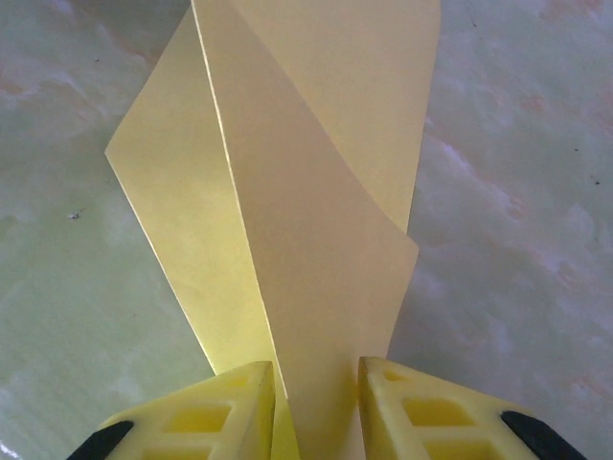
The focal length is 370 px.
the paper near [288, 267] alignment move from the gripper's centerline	left by 7 mm, then up by 21 mm
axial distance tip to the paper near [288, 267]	17 mm
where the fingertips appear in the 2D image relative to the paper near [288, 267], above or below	below
